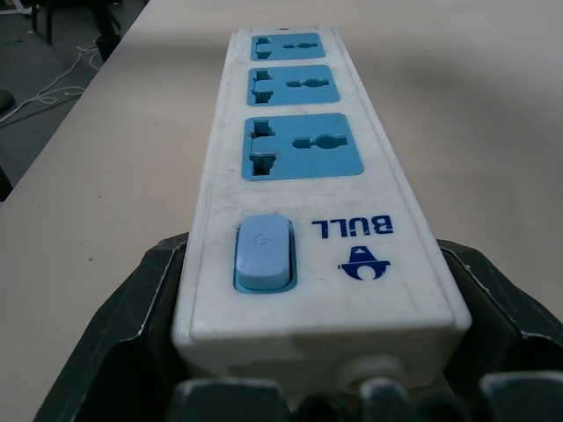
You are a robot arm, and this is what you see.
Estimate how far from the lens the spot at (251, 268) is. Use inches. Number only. 2.5
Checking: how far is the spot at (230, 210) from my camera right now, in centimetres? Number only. 7.9
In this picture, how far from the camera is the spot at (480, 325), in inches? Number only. 2.5
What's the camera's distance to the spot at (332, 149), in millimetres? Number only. 96
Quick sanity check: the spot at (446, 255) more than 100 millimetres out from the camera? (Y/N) N
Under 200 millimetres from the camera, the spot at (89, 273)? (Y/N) Y
